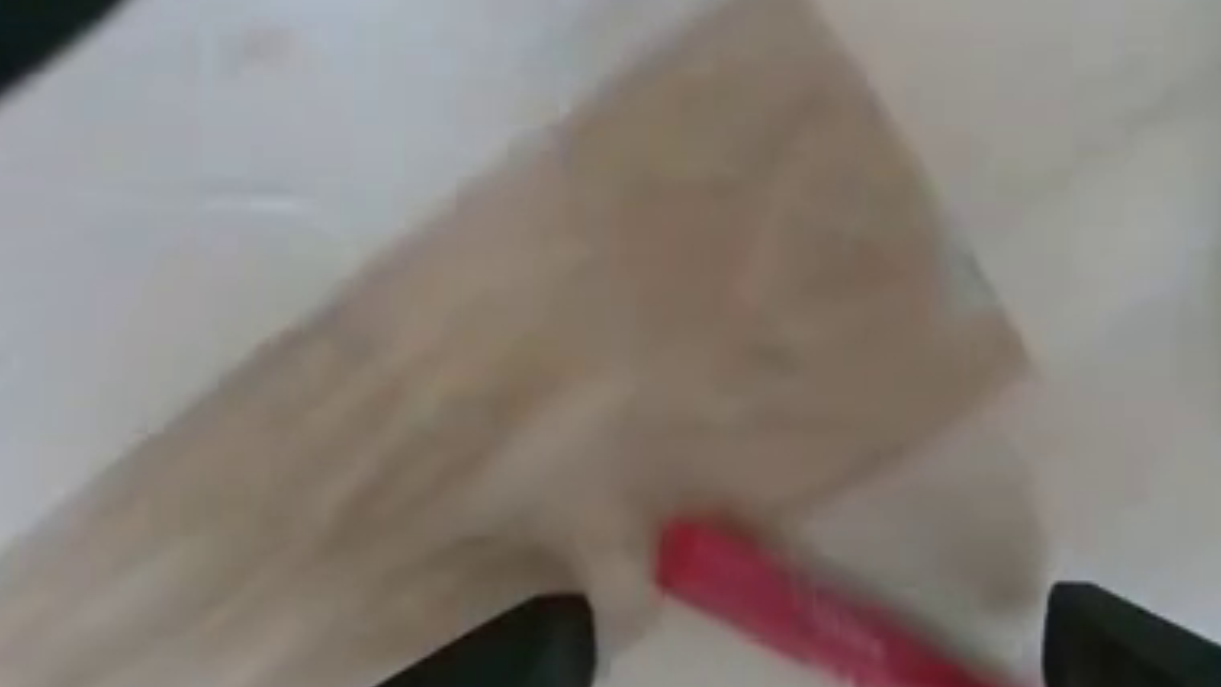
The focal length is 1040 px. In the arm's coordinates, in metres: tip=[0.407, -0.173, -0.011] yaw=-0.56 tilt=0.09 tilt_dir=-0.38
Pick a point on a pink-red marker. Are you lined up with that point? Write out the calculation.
Pink-red marker: at (843, 637)
Going straight down, the gripper lands at: (816, 636)
Error right in the image: about 0.001 m
Error up in the image: about 0.003 m
Image right, in the arm's axes = (cos(yaw), sin(yaw)) = (cos(-0.56), sin(-0.56)) = (0.847, -0.531)
Image up, in the arm's axes = (-sin(yaw), cos(yaw)) = (0.531, 0.847)
Move = error right * image right + error up * image up = 0.001 * (0.847, -0.531) + 0.003 * (0.531, 0.847) = (0.002, 0.002) m
New position = tip + move = (0.407, -0.173) + (0.002, 0.002) = (0.409, -0.171) m
Distance to move = sqrt(0.002^2 + 0.002^2) = 0.003 m
Lined up (within 0.02 m)? 0.003 < 0.02, so yes
